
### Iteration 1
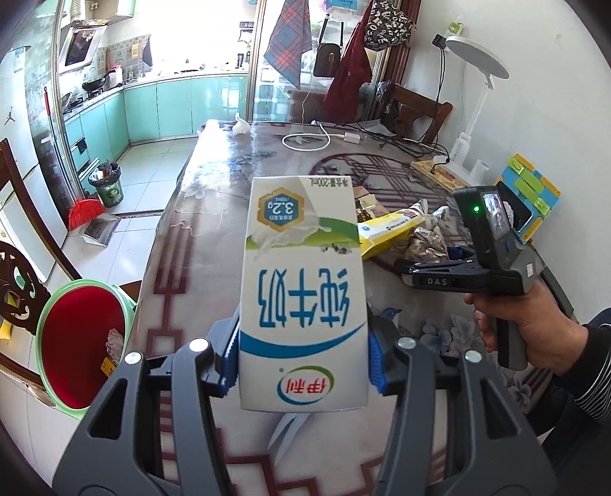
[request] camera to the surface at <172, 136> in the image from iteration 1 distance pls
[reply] The surface at <172, 136> in the image from iteration 1 appears at a camera distance of 86.9 inches.

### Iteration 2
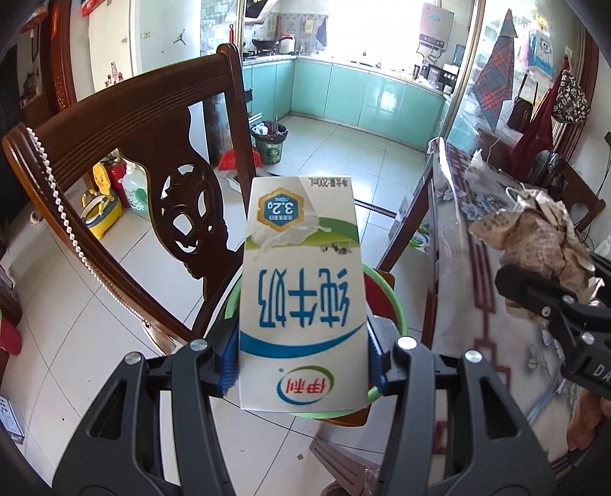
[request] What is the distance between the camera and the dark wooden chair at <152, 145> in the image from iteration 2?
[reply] The dark wooden chair at <152, 145> in the image from iteration 2 has a depth from the camera of 10.1 inches.
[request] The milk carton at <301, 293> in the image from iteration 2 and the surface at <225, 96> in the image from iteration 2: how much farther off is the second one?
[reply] Subtracting the depth of the milk carton at <301, 293> in the image from iteration 2 from that of the surface at <225, 96> in the image from iteration 2 gives 11.2 inches.
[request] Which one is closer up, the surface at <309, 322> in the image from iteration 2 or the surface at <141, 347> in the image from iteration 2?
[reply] Of the surface at <309, 322> in the image from iteration 2 and the surface at <141, 347> in the image from iteration 2, the shallower in depth is the surface at <309, 322> in the image from iteration 2.
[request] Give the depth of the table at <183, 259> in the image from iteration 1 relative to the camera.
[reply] The table at <183, 259> in the image from iteration 1 lies at roughly 10.4 inches from the camera.
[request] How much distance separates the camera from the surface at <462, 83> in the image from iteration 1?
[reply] The picture puts the surface at <462, 83> in the image from iteration 1 at a depth of 24.0 inches.
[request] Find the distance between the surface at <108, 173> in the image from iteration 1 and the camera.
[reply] The distance between the lens and the surface at <108, 173> in the image from iteration 1 is 47.8 inches.
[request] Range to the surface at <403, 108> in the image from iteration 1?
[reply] The z-distance from the camera to the surface at <403, 108> in the image from iteration 1 is 37.2 inches.
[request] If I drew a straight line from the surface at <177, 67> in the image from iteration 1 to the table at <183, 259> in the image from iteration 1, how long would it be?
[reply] The vector from the surface at <177, 67> in the image from iteration 1 to the table at <183, 259> in the image from iteration 1 has a length of 116.5 inches.
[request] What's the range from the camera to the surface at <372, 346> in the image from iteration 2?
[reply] The picture puts the surface at <372, 346> in the image from iteration 2 at a depth of 3.2 inches.
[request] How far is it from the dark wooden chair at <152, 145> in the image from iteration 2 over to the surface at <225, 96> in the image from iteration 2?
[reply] distance from the dark wooden chair at <152, 145> in the image from iteration 2 to the surface at <225, 96> in the image from iteration 2 is roughly 7.8 inches
